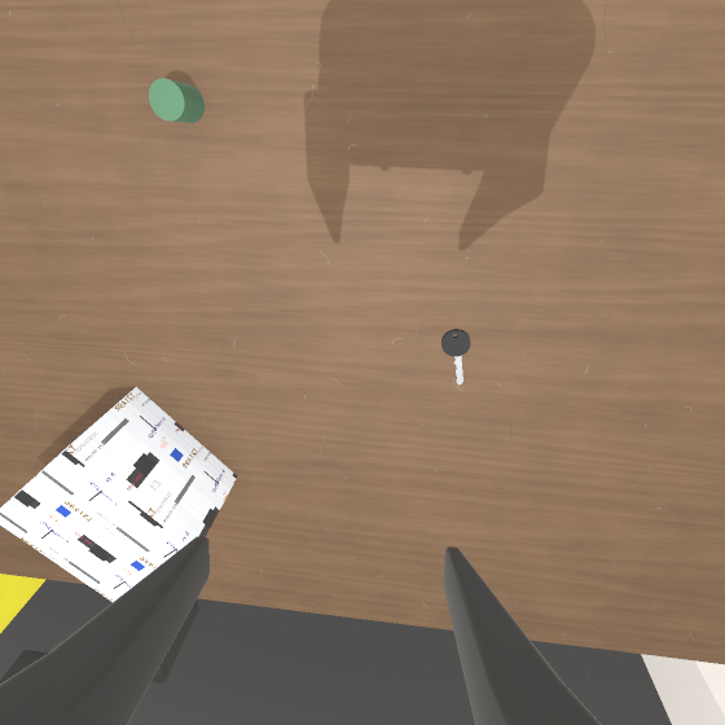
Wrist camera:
1. The box at (121,497) to the cylinder at (176,101), how far? A rough figure will do. Spell it out.
two hundred ninety-eight millimetres
2. The key at (456,348) closer than the spot at (479,591)? True or false?
false
3. Compared to the box at (121,497), how much farther from the lens is the spot at (581,697)? A rough figure will do. Spell it out.
one thousand four hundred millimetres
4. What's the camera depth reading for the cylinder at (176,101)? A rough figure will do. Spell it out.
two hundred seventy-six millimetres
5. What depth does the camera see the spot at (267,469) at? A rough figure will do. Spell it out.
four hundred forty-nine millimetres
6. What distance separates the spot at (676,361) from the key at (456,348)? A rough figure will do. Spell it out.
one hundred seventy-six millimetres
7. From the camera, how far is the spot at (316,156)? A rough figure will do. Spell it out.
three hundred nine millimetres
8. Work out how far the spot at (227,249) is from the camera's viewpoint. A rough figure will do. Spell it out.
three hundred forty-eight millimetres
